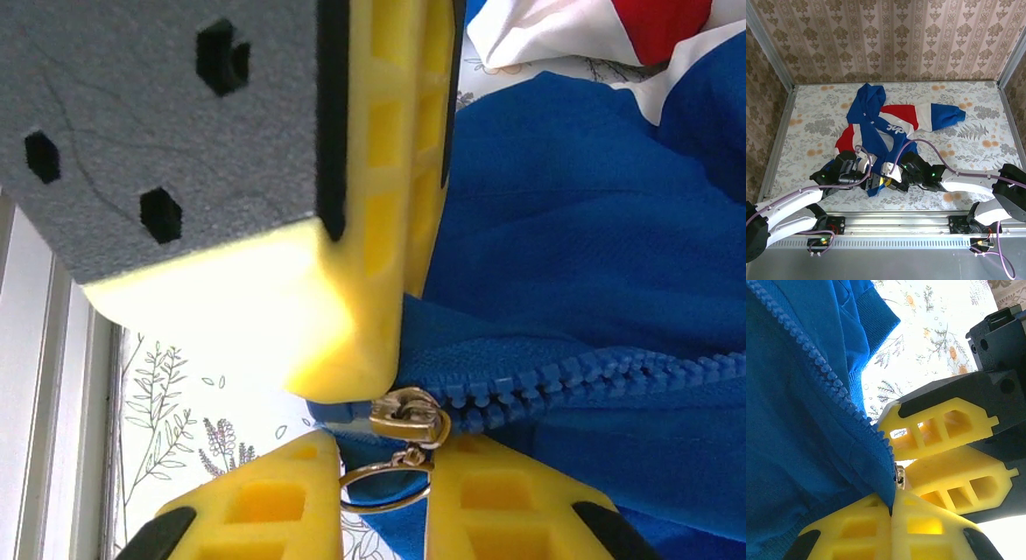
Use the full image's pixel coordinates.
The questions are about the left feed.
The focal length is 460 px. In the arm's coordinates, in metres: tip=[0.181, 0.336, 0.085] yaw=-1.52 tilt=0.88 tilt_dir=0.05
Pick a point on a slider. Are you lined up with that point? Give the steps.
Slider: at (408, 418)
Going straight down, the gripper lands at: (382, 453)
Gap right in the image: about 0.004 m
Gap up in the image: about 0.004 m
Image right, in the arm's axes = (cos(yaw), sin(yaw)) = (cos(-1.52), sin(-1.52)) = (0.051, -0.999)
Image up, in the arm's axes = (-sin(yaw), cos(yaw)) = (0.999, 0.051)
Move = gap right * image right + gap up * image up = 0.004 * (0.051, -0.999) + 0.004 * (0.999, 0.051) = (0.004, -0.004) m
Goal = tip + move = (0.181, 0.336) + (0.004, -0.004) = (0.185, 0.332) m
Length of the move = sqrt(0.004^2 + (-0.004)^2) = 0.006 m
Lined up (within 0.02 m)? 0.006 < 0.02, so yes
